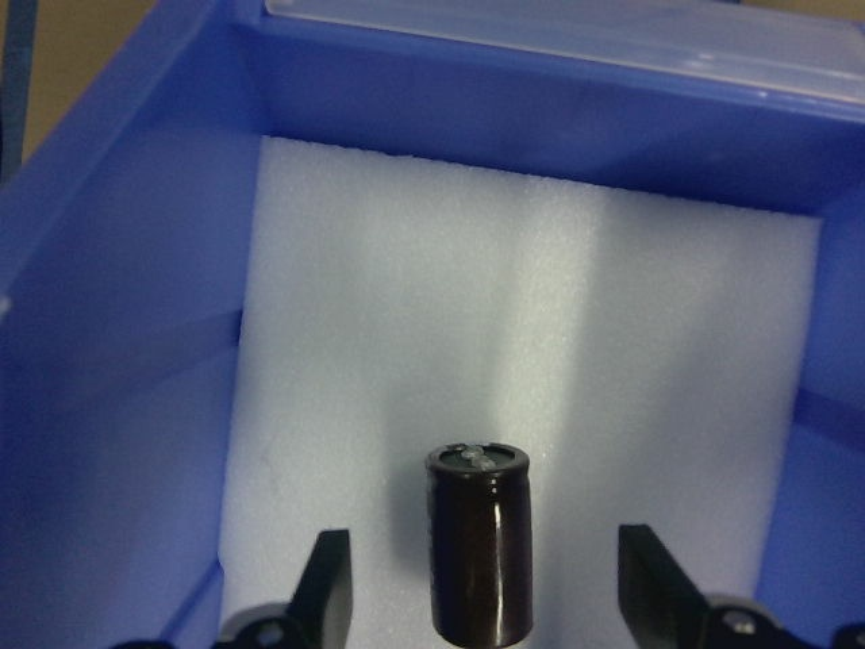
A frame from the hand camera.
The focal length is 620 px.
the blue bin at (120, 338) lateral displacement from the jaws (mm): left by 79
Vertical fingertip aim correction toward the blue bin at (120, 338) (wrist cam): up
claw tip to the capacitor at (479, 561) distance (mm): 23
